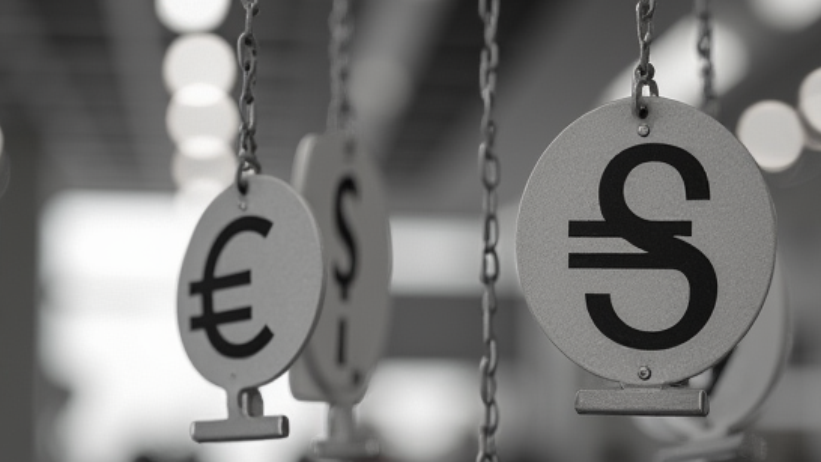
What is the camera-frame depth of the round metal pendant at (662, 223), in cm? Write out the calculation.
Edges: (651, 95), (651, 386)
Physical span across the line of sight ≈ 23.7 cm
Span in the image = 386 - 95 = 291 px
Focal length ≈ 1560 px
Depth = focal length · physical span / span in the image = 1560 · 23.7 / 291 = 127.1 cm
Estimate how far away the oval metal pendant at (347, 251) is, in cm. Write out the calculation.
Edges: (337, 134), (335, 406)
Physical span across the line of sight ≈ 32.1 cm
Span in the image = √((337 - 335)² + (406 - 134)²) = 272 px
Depth = focal length · physical span / span in the image = 1560 · 32.1 / 272 = 184.1 cm
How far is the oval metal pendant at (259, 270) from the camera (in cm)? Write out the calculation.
Edges: (251, 174), (250, 389)
Physical span across the line of sight ≈ 19.8 cm
Span in the image = √((251 - 250)² + (389 - 174)²) = 215 px
Depth = focal length · physical span / span in the image = 1560 · 19.8 / 215 = 143.7 cm
